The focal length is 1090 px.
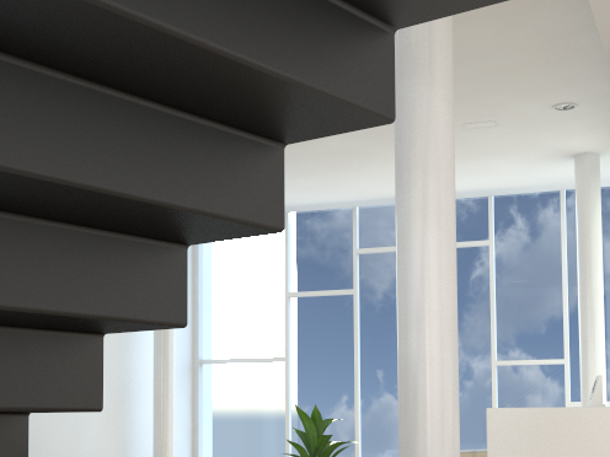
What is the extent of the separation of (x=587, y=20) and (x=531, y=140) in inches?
74.2

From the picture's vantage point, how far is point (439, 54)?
9.03ft

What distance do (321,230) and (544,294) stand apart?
1.73 meters

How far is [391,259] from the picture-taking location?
26.5 ft

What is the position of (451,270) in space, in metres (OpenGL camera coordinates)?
(0.36, -0.10, -2.68)

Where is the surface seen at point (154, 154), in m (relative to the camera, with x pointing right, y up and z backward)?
(-0.25, 0.12, -1.80)

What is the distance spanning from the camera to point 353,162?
6.83 meters

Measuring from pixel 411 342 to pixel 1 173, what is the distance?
4.34 ft

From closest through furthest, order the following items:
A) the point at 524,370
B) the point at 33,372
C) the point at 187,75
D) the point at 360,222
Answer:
the point at 187,75 → the point at 33,372 → the point at 524,370 → the point at 360,222

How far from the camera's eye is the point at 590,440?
313 cm

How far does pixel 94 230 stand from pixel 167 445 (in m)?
5.54

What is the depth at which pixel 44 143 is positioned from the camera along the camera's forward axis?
63.4 inches

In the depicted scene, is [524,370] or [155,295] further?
[524,370]

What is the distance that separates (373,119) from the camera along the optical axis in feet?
6.33

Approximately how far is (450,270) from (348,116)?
0.87m

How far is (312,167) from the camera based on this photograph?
22.8ft

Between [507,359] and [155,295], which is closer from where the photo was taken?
[155,295]

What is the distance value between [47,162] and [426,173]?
1277mm

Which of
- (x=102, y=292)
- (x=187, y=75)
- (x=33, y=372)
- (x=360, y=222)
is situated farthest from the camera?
(x=360, y=222)

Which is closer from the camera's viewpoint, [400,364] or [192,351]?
[400,364]

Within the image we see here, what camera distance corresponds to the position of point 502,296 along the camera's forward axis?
7.75m

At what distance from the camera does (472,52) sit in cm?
487

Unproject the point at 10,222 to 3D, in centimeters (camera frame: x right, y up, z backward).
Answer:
(-50, 1, -185)
